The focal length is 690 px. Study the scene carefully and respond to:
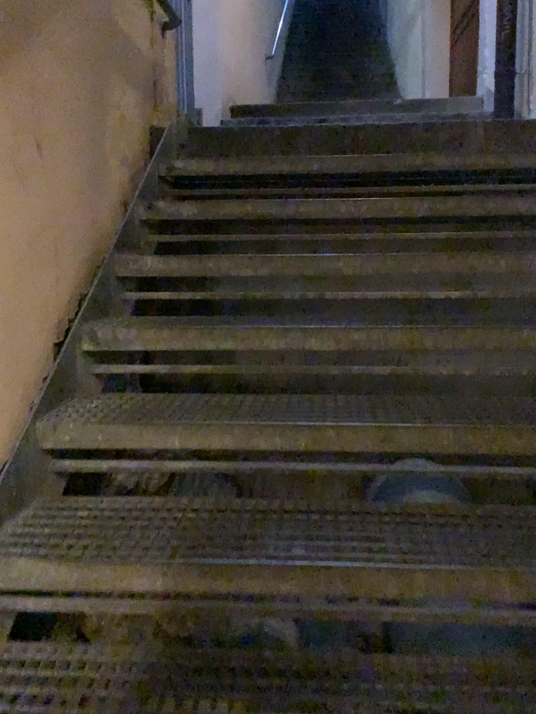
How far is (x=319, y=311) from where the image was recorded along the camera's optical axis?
1.92 metres

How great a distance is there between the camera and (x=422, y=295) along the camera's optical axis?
1.89 metres

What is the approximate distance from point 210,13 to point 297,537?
421cm

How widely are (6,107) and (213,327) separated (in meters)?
0.68

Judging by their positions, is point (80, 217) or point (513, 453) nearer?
point (513, 453)

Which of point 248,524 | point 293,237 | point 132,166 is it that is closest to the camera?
point 248,524

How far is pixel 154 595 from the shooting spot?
1216 mm

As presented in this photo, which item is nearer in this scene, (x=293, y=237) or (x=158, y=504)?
(x=158, y=504)

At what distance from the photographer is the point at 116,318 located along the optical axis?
1.82 meters

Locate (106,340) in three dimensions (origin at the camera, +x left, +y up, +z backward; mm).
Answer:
(406, 42, -1733)

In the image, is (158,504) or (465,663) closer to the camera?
(465,663)

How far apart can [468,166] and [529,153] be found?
9.5 inches

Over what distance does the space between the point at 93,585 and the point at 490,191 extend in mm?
1764

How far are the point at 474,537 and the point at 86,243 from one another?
1316 millimetres

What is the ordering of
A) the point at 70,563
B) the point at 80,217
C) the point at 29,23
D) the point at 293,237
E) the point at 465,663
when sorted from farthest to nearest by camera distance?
1. the point at 293,237
2. the point at 80,217
3. the point at 29,23
4. the point at 70,563
5. the point at 465,663

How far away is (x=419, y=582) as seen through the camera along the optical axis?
1.13 m

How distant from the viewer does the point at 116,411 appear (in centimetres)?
155

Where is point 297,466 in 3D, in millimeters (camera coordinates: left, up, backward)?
(-62, -232, -1450)

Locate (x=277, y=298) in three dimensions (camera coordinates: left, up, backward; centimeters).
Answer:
(-3, 17, -194)

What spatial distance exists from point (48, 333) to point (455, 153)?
1.74 meters

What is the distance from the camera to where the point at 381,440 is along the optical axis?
4.71 feet

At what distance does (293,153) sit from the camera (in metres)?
2.81

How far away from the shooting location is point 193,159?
9.05 ft
